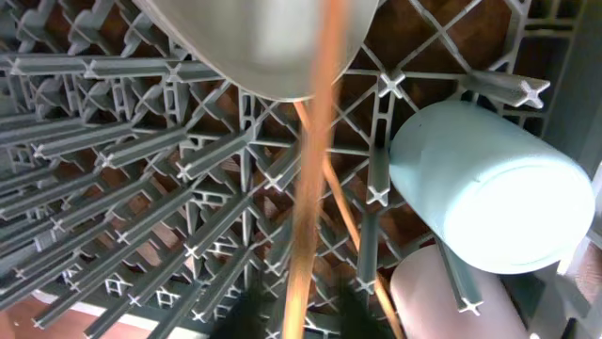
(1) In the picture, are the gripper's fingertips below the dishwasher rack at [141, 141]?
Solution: Yes.
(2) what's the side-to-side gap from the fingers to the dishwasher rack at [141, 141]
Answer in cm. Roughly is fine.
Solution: Roughly 11 cm left.
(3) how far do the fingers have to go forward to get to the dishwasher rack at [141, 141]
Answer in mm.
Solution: 120 mm in the pointing direction.
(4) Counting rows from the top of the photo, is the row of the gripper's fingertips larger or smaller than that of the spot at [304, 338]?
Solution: The row number is smaller for the gripper's fingertips.
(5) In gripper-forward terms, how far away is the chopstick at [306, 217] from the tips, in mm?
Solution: Close to 9 mm.
